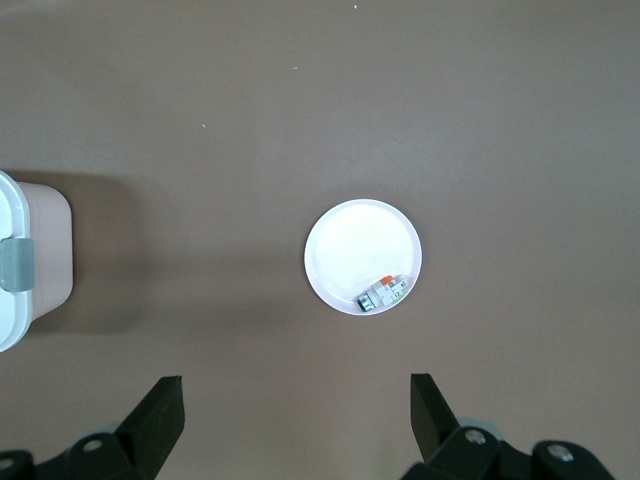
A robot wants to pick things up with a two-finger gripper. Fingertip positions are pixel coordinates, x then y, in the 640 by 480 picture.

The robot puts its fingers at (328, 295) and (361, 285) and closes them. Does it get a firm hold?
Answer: No

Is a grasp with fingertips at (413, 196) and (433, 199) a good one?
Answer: No

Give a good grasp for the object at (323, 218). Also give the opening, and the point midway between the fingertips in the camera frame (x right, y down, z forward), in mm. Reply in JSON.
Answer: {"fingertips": [[395, 230], [412, 216]], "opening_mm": 35, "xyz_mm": [130, -29, 617]}

